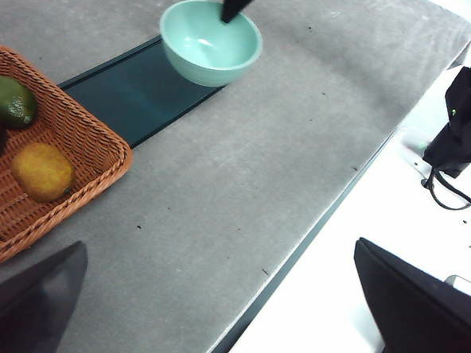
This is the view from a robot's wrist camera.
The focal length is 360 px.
> If something struck the green fruit at [3, 95] on its right as seen in the photo, would the green fruit at [3, 95] move toward the middle or the edge of the frame?
the edge
> Where should a text box go to avoid covering the green fruit at [3, 95], right or left?
right
> Is the strip of image to the left of the wicker basket at [3, 221] narrower than the strip to its right?
yes
